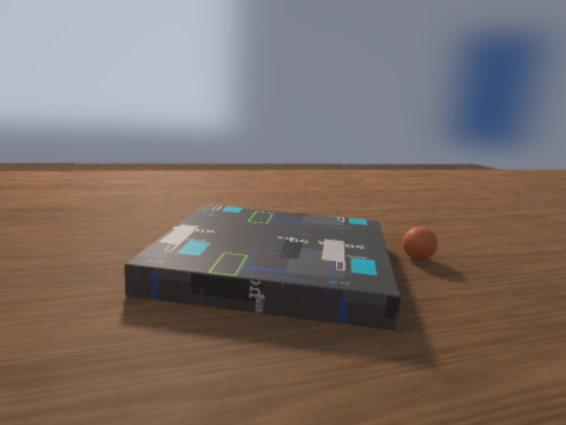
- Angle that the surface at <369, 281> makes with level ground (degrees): 0 degrees
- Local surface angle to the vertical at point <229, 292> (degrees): 0 degrees
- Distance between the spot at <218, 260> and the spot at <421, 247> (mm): 224 millimetres
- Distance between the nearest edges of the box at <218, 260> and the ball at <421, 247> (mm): 24 millimetres
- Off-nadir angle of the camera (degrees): 75 degrees
